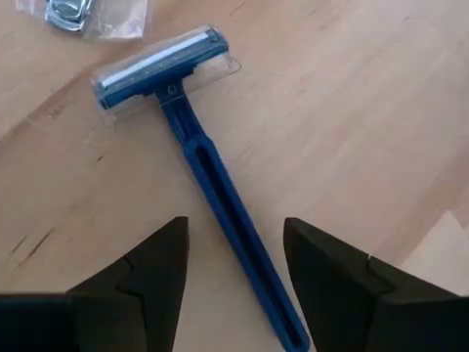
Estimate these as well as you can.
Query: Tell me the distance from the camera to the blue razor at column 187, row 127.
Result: 10.4 centimetres
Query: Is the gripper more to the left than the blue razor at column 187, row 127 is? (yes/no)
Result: No
